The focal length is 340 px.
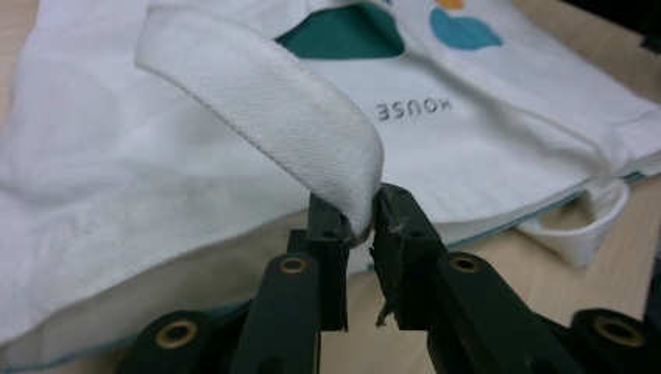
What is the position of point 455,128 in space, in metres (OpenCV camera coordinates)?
(0.077, -0.035, 0.204)

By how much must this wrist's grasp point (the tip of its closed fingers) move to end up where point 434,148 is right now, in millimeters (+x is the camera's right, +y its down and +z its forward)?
(50, -28, 81)

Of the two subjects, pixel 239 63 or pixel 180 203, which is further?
pixel 180 203

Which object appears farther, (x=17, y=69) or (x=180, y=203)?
(x=17, y=69)

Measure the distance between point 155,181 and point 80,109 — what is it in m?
0.07

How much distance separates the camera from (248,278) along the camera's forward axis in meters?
0.14

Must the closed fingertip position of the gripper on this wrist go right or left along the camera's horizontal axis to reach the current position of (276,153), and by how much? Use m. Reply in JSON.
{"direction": "left", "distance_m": 0.024}

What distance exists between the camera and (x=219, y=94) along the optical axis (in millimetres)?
84

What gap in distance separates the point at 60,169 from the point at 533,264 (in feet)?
0.76

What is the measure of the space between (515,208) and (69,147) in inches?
8.85

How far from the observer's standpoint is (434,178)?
0.18 meters

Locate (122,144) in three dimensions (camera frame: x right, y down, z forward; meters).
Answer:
(-0.104, -0.021, 0.170)

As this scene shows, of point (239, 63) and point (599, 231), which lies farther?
point (599, 231)

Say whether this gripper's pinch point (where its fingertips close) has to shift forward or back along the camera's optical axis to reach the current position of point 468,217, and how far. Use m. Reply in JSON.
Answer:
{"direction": "forward", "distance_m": 0.053}

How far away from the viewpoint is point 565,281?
0.17m

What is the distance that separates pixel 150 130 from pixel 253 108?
0.12 metres

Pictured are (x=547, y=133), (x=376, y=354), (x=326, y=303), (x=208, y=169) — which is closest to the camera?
(x=326, y=303)

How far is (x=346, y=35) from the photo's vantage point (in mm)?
242

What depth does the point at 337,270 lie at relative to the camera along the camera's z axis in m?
0.08

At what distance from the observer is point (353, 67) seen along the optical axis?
22.5 centimetres

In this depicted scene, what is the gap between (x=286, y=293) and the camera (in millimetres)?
61

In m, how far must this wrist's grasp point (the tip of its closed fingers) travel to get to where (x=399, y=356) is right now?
0.07

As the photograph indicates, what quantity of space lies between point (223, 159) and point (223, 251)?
0.05m

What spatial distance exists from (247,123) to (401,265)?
0.05 m

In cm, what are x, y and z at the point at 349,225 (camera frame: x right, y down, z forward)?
(0.6, 1.1, 9.6)

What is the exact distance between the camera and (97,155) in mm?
163

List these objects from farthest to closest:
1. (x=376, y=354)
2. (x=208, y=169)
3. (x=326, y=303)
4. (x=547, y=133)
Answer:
(x=547, y=133)
(x=208, y=169)
(x=376, y=354)
(x=326, y=303)
